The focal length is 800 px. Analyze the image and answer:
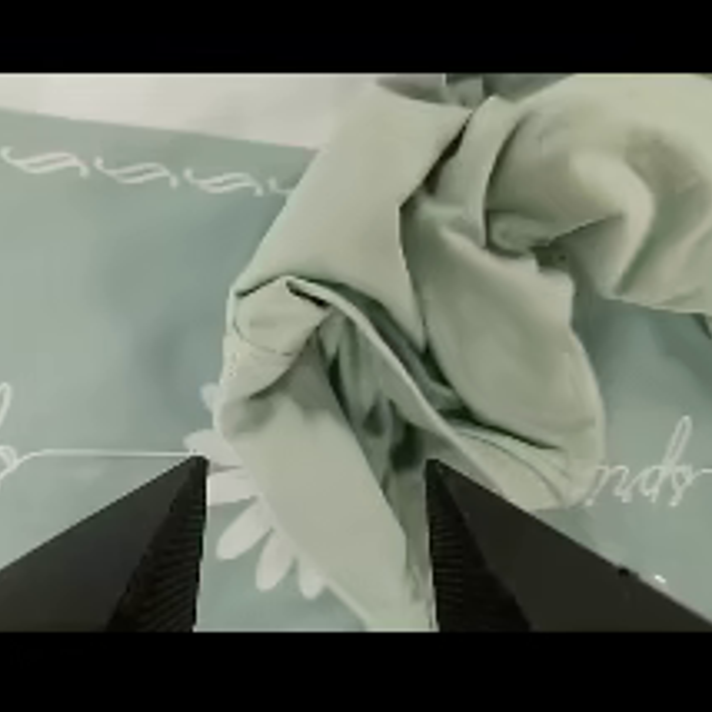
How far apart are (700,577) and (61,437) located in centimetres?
30.8

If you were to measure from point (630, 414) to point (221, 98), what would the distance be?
0.775 ft

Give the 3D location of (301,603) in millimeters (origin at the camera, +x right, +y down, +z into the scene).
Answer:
(-23, 105, 336)

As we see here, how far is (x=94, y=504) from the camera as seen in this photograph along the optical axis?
1.021 ft

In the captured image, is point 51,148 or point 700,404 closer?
point 51,148

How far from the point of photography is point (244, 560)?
1.077 feet

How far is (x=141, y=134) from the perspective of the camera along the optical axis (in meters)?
0.318

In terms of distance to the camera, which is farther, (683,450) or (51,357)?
(683,450)

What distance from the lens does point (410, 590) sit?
1.073 ft

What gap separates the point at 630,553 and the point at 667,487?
0.122 feet

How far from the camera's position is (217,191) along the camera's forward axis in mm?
327

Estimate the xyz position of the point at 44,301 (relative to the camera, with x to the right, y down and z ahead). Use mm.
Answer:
(-120, -21, 306)

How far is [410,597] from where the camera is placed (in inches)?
12.88

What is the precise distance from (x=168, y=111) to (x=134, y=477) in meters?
0.148

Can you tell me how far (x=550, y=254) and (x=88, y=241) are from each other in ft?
0.657

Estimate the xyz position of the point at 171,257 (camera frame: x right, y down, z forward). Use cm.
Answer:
(-7.4, -4.0, 32.1)

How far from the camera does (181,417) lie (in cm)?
32.1

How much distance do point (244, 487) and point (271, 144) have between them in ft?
0.470

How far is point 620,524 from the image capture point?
0.384m

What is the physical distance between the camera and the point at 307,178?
324 mm
